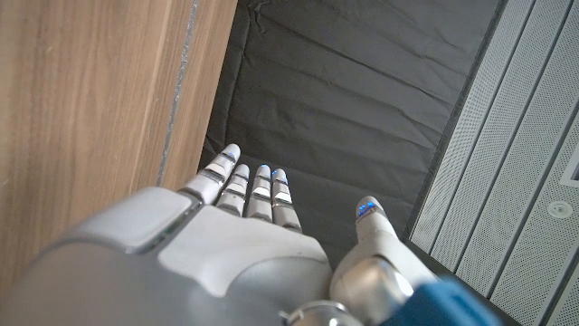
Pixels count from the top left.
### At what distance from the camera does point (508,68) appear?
The camera sees point (508,68) at a depth of 129.7 cm.

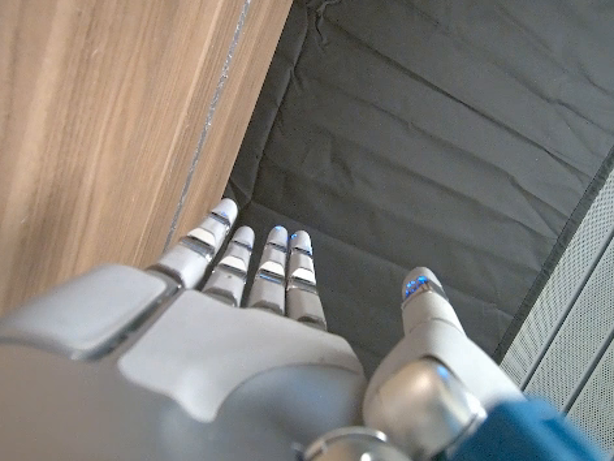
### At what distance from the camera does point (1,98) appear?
The camera sees point (1,98) at a depth of 13.7 cm.

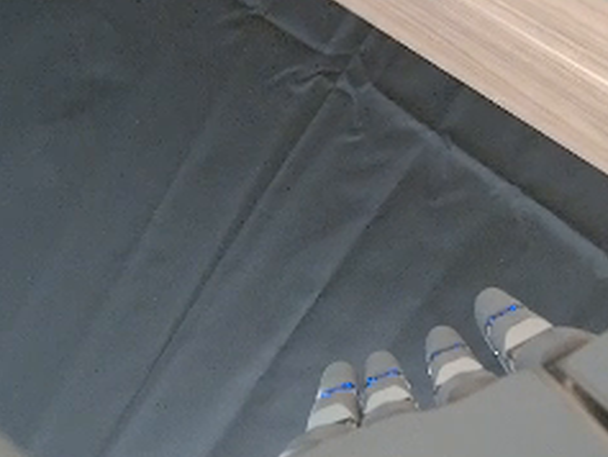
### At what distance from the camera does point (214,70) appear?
The camera sees point (214,70) at a depth of 63.5 cm.

